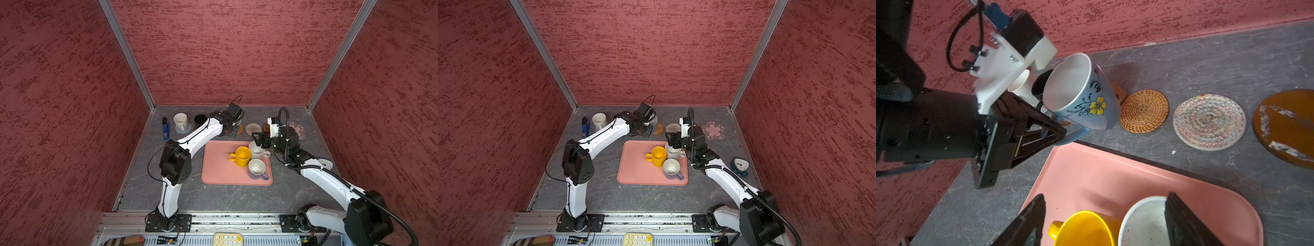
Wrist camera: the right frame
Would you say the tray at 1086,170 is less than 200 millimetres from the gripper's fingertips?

no

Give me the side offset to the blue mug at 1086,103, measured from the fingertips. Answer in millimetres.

Estimate: 16 millimetres to the left.

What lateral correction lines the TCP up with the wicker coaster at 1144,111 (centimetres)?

That's 9 centimetres to the right.

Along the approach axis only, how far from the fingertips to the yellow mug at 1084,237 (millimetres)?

About 70 millimetres along the axis.

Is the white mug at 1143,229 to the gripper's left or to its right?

From what I can see, right.

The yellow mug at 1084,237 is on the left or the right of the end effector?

Left, judging by the image.

